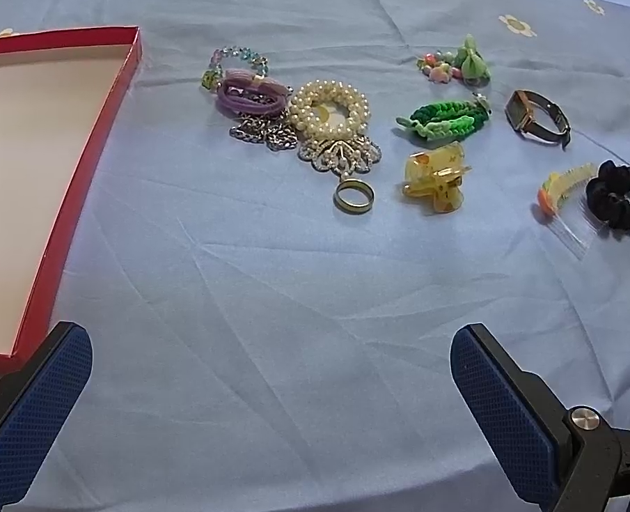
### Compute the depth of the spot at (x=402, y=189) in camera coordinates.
Depth: 26.1 centimeters.

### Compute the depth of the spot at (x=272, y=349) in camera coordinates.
Depth: 19.3 centimeters.

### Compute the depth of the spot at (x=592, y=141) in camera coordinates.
Depth: 32.4 centimeters.

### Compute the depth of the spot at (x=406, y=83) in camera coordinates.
Depth: 33.1 centimeters.

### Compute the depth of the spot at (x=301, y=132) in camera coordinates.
Depth: 28.0 centimeters.

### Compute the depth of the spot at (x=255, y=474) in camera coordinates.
Depth: 16.0 centimeters.

